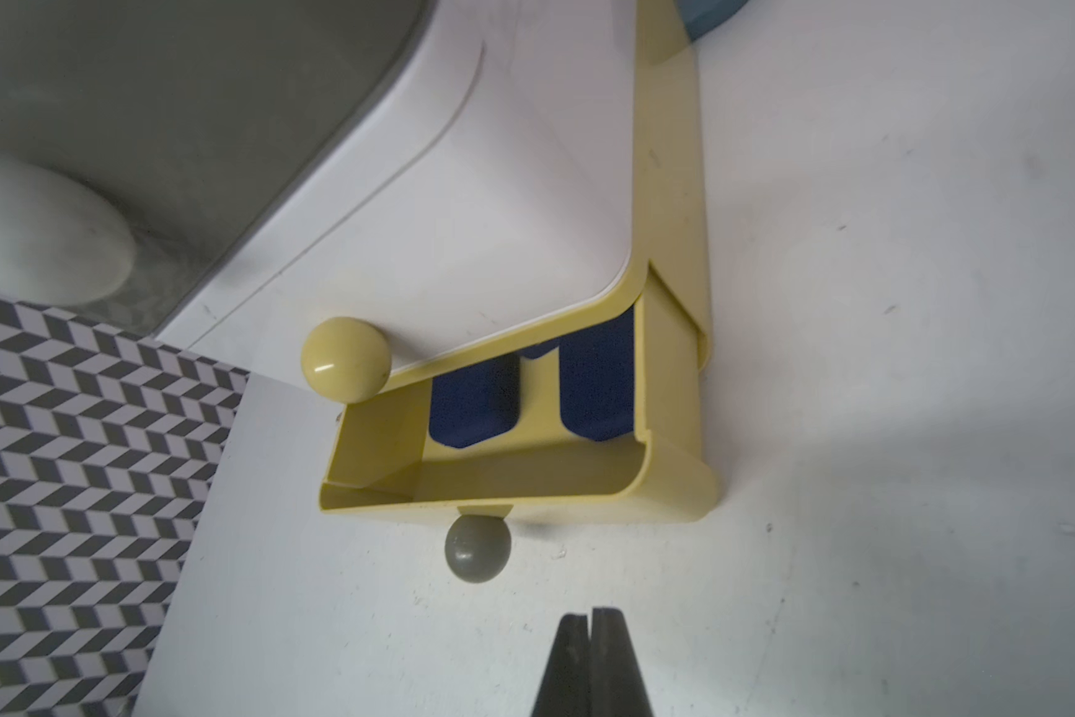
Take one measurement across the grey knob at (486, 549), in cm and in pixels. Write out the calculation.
Physical span ≈ 2.8 cm
Edges: (445, 545), (509, 552)
Span in the image = √((509 - 445)² + (552 - 545)²) = 64 px
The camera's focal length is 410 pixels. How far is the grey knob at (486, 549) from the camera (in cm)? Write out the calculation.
Distance = focal length × physical span / span in the image = 410 × 2.8 / 64 = 17.9 cm
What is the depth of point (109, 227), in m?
0.093
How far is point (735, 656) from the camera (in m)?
0.142
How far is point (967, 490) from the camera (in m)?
0.121
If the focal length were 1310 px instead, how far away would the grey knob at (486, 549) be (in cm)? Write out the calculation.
Distance = focal length × physical span / span in the image = 1310 × 2.8 / 64 = 57.3 cm
